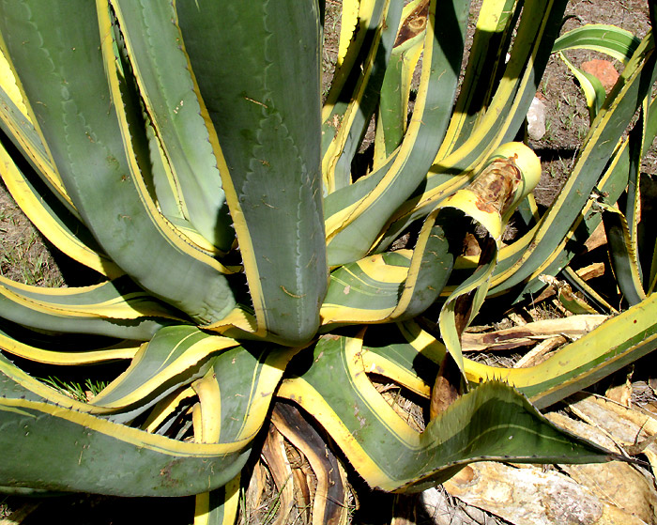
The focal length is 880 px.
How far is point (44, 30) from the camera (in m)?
1.380
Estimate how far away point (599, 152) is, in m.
1.850
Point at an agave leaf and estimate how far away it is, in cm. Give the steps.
Pixel: (439, 439)
Opposite edges: (279, 393), (605, 458)
Apparent span = √((605 - 279)² + (458 - 393)²) = 332 px
Actual span ≈ 64.4 cm
Distance from the camera = focal length · actual span / apparent span = 880 · 64.4 / 332 = 170.7 cm
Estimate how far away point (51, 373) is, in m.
1.997
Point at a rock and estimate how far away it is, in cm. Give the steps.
Pixel: (536, 119)
Opposite edges: (535, 139), (537, 98)
Apparent span = √((537 - 535)² + (139 - 98)²) = 41 px
Actual span ≈ 12.5 cm
Distance from the camera = focal length · actual span / apparent span = 880 · 12.5 / 41 = 268.3 cm
